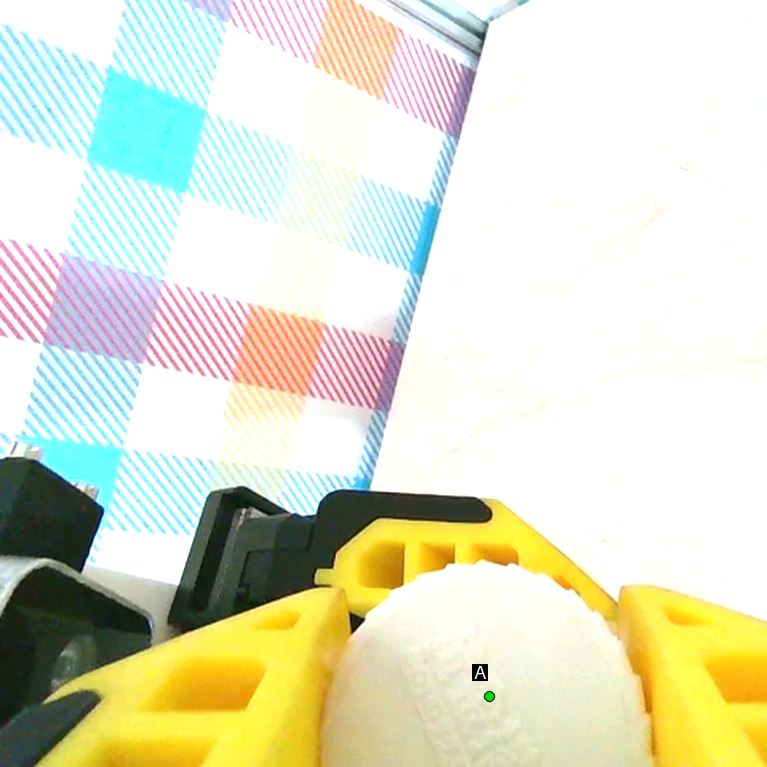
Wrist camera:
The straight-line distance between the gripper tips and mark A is 2 centimeters.
